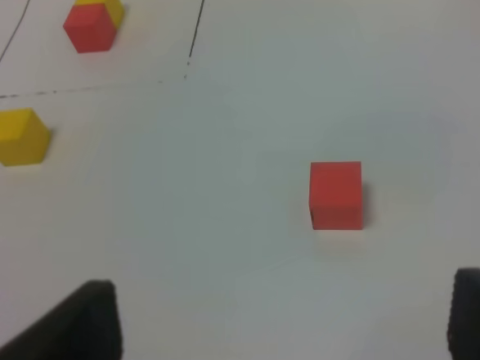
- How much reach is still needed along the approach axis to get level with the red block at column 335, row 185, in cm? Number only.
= 24.7
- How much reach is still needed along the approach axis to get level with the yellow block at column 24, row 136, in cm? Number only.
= 36.2
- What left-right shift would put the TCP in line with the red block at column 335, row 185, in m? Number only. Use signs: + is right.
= +0.060
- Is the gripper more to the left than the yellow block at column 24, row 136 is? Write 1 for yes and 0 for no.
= 0
